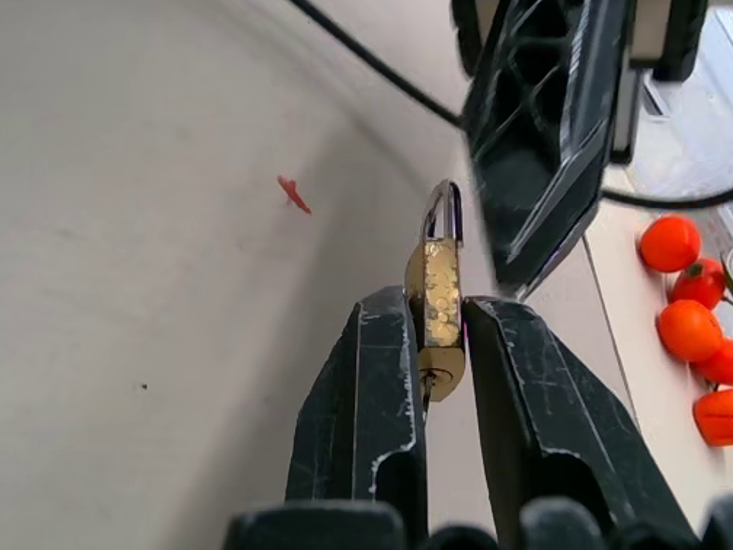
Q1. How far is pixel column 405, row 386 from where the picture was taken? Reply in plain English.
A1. That's 6.9 centimeters.

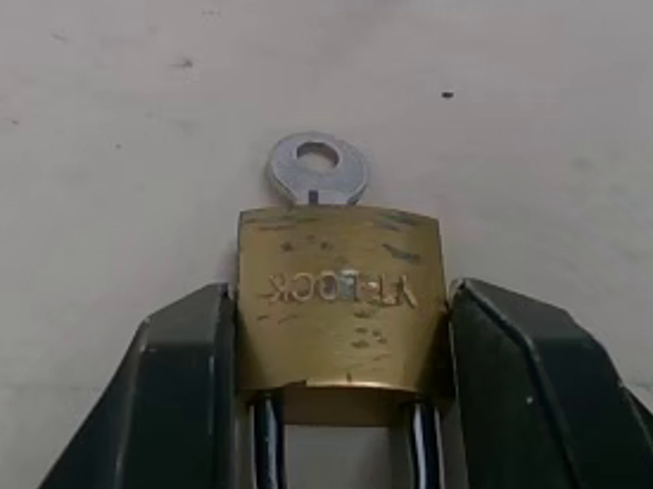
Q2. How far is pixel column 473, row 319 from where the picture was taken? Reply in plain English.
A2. That's 8.9 centimeters.

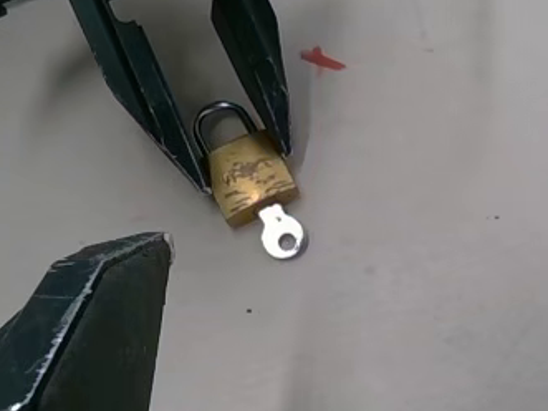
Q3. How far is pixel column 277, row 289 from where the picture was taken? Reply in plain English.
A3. That's 17.6 centimeters.

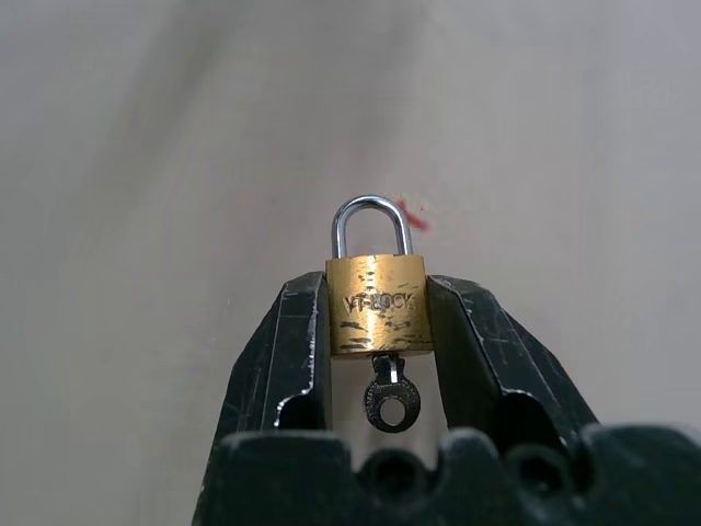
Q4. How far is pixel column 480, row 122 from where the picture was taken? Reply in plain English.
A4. That's 15.2 centimeters.

